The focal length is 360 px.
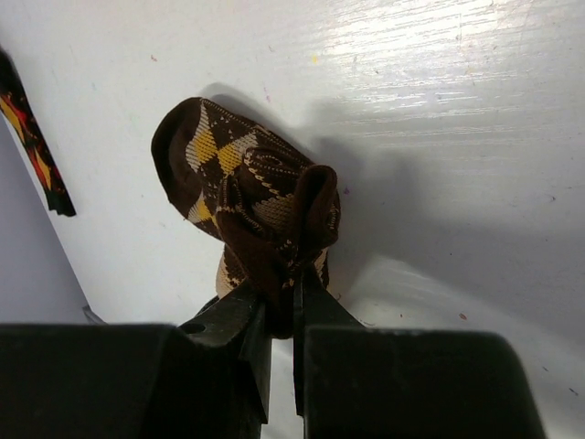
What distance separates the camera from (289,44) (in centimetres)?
14.2

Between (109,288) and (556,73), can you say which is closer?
(556,73)

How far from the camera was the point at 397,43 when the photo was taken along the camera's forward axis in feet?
0.38

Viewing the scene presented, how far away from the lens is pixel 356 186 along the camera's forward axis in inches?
5.78

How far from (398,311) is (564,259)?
0.227 ft

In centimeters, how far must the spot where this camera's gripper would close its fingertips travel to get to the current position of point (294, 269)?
2.7

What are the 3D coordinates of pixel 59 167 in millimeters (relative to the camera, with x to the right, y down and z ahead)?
(-295, -61, 437)

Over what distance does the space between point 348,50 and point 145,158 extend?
0.636ft

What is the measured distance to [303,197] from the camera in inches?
4.95

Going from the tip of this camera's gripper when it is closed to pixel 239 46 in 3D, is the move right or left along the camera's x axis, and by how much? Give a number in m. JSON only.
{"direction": "left", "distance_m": 0.022}

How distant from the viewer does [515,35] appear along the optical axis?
0.09 m

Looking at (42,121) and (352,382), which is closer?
(352,382)

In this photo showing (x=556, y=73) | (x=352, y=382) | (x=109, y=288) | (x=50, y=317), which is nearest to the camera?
(x=352, y=382)

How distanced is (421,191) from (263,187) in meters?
0.06

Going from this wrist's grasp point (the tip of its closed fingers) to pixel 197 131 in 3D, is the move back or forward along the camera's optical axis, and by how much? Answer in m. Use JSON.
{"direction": "forward", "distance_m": 0.025}

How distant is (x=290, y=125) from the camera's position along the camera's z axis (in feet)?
0.52

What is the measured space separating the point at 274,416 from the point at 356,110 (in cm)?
10.7

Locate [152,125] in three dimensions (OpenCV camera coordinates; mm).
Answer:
(-100, -62, 242)

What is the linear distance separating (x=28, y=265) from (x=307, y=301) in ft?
2.33

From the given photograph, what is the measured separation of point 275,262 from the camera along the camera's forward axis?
0.12m

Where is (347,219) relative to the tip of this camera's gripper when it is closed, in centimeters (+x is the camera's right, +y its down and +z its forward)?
(2.6, -1.8, 0.8)

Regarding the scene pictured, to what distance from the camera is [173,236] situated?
28.9 cm

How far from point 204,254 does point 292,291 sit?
16.8cm

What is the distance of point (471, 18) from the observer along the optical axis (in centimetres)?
9.8

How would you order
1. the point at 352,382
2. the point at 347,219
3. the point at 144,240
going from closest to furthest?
the point at 352,382, the point at 347,219, the point at 144,240

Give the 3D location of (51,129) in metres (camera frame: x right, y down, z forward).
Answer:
(-0.279, -0.099, 0.400)

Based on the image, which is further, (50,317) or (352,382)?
(50,317)
